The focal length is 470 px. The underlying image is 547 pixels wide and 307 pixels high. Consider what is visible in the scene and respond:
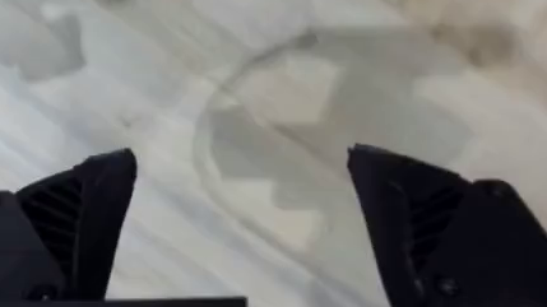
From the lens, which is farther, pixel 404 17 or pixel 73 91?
pixel 73 91

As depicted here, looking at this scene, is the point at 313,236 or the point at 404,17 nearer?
the point at 404,17

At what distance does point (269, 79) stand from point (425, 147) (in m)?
0.141

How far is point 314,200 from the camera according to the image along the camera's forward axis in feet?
1.354

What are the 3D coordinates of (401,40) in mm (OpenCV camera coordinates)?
(102, -92, 379)

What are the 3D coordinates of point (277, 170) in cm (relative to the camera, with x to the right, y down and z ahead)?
(0.3, 1.4, 40.8)

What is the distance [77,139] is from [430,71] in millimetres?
309

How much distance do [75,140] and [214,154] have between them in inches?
5.01

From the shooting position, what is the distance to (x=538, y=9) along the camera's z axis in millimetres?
369

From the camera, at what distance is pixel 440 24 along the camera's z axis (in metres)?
0.374

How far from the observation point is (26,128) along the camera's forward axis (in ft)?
1.340

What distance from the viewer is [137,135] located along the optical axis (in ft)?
1.331

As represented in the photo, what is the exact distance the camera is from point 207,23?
38.1 centimetres

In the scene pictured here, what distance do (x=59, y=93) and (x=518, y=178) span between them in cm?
39.7

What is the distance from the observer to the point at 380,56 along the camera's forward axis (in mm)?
382

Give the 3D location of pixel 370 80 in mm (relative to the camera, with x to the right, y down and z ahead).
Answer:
(79, -60, 387)

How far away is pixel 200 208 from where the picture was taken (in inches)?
16.50

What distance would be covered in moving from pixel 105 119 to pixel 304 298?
0.792 ft

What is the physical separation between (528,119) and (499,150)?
0.110 feet

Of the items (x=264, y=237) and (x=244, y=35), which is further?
(x=264, y=237)

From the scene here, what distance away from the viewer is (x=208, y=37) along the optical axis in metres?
0.383
